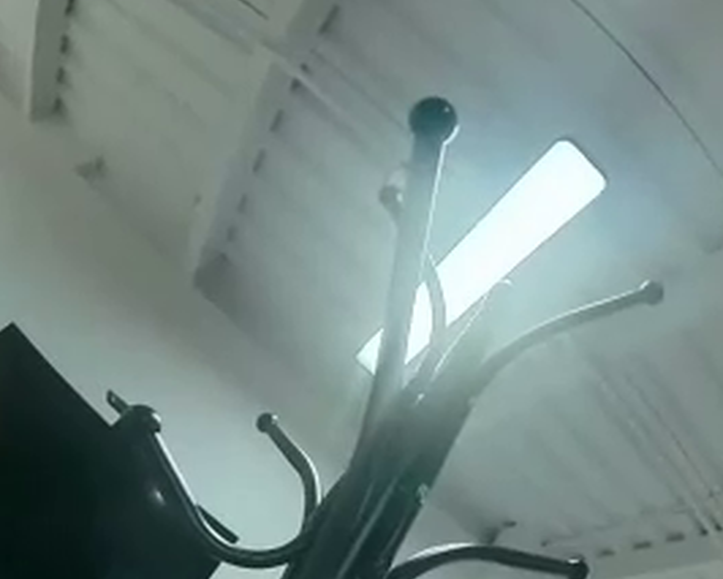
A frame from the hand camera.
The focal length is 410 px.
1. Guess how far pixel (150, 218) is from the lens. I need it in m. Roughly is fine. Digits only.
2.6
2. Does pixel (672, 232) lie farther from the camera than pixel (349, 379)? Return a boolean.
False
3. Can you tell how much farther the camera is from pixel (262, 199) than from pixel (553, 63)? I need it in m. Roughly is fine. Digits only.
0.9
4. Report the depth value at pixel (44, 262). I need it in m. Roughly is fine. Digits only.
2.1
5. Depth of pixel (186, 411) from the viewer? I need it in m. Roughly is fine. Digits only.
1.9
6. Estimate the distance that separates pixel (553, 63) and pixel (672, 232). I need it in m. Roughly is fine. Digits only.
0.7
